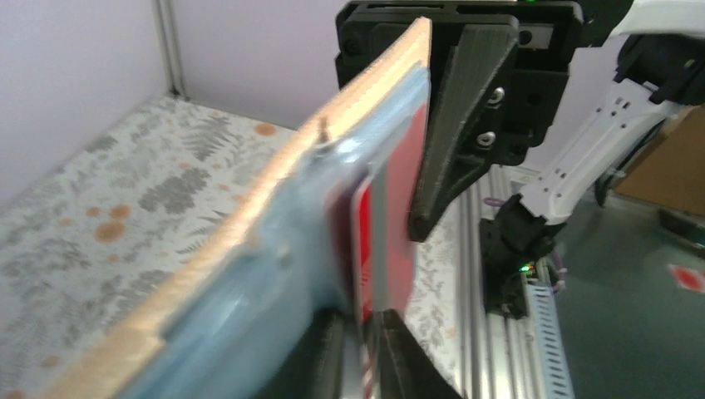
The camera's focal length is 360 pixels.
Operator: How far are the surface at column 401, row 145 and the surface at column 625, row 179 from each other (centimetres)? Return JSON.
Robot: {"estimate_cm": 92.5}
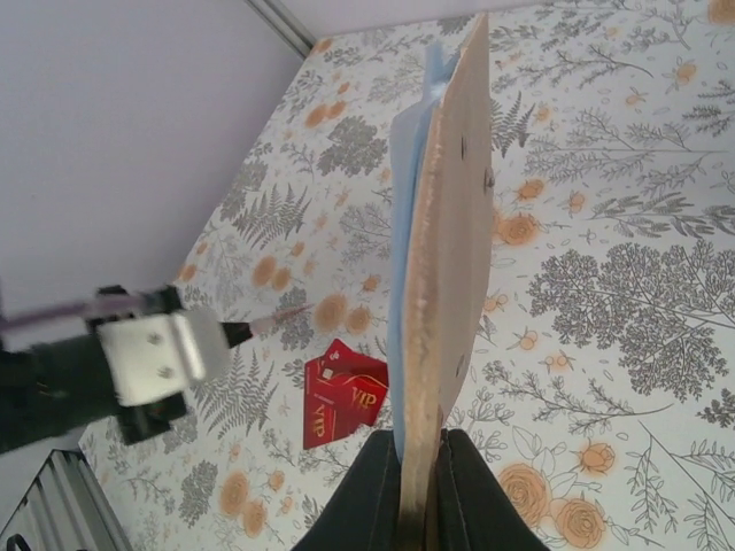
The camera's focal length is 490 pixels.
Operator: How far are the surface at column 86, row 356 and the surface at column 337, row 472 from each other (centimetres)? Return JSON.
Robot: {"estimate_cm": 21.1}
